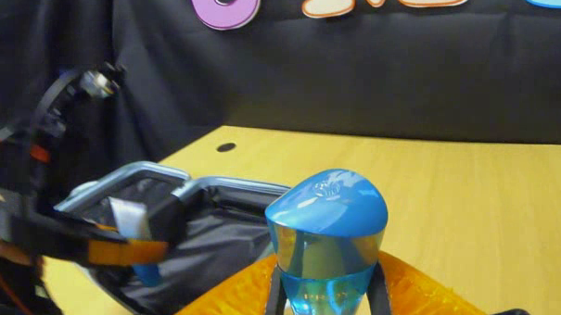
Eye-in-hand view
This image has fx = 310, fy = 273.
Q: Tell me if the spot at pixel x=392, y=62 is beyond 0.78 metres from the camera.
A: no
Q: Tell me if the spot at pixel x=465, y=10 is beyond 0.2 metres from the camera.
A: yes
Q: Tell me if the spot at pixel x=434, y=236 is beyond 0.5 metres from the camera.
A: no
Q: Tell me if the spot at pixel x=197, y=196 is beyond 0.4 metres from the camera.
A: yes
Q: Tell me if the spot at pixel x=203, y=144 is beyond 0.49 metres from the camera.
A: yes
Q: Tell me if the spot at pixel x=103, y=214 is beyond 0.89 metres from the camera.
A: no
